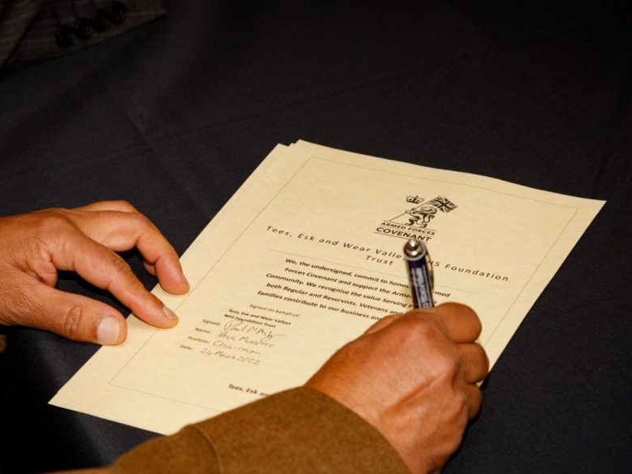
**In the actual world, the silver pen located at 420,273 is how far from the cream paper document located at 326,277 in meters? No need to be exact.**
0.10 m.

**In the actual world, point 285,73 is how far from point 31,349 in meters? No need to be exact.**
0.31 m.

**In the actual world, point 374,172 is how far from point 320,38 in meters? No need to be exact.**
0.18 m.

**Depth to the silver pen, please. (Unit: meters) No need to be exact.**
0.74 m.

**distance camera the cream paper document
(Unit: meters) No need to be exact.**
0.83 m.

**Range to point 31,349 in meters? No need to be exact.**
0.82 m.

